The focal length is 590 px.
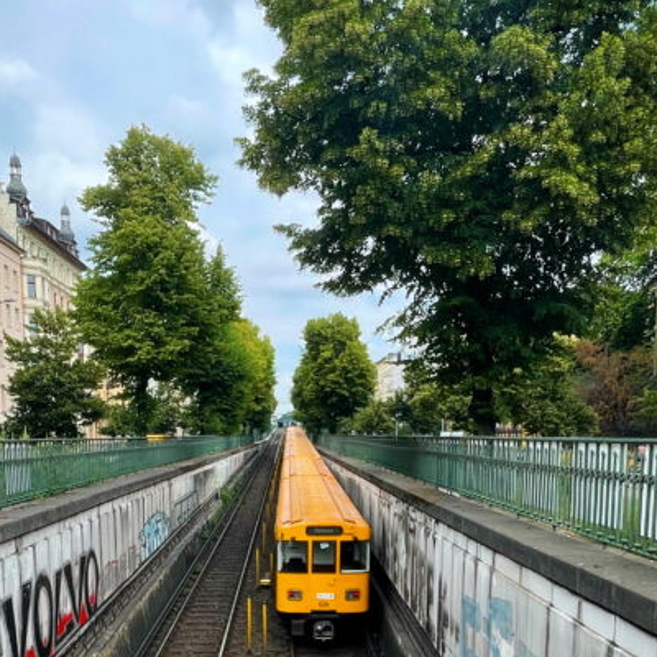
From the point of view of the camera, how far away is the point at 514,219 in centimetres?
1178

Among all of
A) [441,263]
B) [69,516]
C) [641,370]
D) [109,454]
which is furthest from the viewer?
[641,370]

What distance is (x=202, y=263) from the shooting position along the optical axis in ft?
94.1

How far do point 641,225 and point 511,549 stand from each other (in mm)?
8625

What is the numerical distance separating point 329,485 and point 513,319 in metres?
7.26

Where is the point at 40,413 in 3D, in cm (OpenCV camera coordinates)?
(-1260, 371, 2475)

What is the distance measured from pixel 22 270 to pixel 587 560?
5034 cm

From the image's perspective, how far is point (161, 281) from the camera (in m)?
25.5

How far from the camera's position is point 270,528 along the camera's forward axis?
25.5 metres

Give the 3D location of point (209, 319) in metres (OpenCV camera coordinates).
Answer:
(-5.56, -0.37, 27.21)

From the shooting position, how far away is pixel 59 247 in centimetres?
5577

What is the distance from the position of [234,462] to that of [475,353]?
35139 mm

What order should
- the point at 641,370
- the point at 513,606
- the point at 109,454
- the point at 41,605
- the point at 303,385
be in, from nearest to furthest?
1. the point at 513,606
2. the point at 41,605
3. the point at 109,454
4. the point at 641,370
5. the point at 303,385

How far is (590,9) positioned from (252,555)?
18881mm

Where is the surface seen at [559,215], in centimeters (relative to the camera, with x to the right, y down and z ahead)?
(441, -213, 1202)

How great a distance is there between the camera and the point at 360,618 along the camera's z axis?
1337 cm

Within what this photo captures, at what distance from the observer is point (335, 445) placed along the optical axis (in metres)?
43.1

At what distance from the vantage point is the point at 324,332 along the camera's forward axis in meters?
59.7

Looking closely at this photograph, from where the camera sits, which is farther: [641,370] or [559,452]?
[641,370]

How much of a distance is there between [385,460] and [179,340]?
10356mm

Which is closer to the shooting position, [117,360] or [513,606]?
[513,606]

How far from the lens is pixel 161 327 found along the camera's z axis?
25021mm

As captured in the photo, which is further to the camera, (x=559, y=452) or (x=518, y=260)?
(x=518, y=260)
